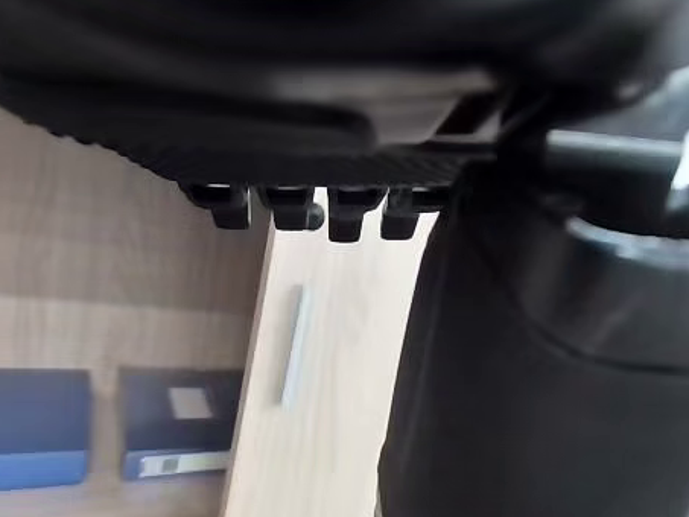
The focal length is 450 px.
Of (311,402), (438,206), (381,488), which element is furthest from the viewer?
(311,402)

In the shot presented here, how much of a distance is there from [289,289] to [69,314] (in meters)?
0.401

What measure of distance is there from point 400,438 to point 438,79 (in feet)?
0.143

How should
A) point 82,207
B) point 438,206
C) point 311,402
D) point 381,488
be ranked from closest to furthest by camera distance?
1. point 381,488
2. point 438,206
3. point 311,402
4. point 82,207

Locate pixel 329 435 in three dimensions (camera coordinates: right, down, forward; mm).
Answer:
(-14, 157, 394)

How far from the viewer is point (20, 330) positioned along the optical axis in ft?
1.828

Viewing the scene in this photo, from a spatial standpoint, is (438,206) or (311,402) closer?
(438,206)

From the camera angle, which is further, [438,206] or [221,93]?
[438,206]

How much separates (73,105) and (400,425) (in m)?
0.057

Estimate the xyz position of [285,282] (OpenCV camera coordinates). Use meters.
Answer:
(-0.046, 0.019, 0.345)

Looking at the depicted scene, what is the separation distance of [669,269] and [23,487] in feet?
1.822

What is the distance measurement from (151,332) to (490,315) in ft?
2.188

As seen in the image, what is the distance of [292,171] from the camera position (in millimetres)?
74

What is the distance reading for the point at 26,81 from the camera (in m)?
0.049

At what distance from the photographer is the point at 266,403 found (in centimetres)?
35.9

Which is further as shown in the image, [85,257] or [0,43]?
[85,257]

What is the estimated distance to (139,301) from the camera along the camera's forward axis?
2.034 feet

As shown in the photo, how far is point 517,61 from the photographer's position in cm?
4.5

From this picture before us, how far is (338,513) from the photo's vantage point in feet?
1.367

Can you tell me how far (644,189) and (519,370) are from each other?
0.022 metres

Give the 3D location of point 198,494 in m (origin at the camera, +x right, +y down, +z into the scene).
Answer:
(-0.156, 0.252, 0.464)

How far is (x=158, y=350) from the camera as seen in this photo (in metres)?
0.648

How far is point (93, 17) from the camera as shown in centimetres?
4.2
